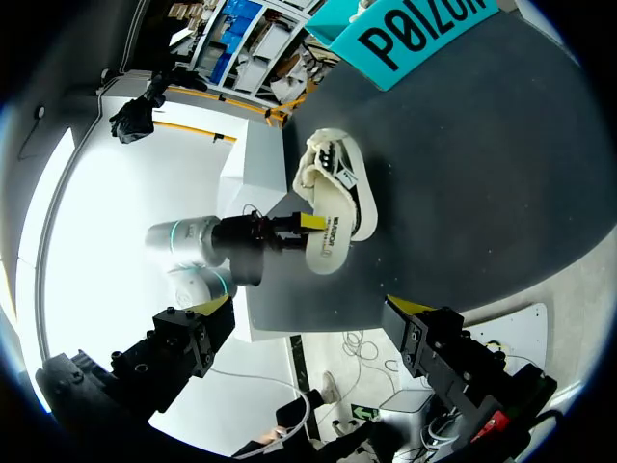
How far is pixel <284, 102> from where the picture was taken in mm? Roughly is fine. 2243 millimetres
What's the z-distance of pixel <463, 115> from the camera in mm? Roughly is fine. 203 millimetres
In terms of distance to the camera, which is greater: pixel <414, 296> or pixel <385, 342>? Pixel <385, 342>
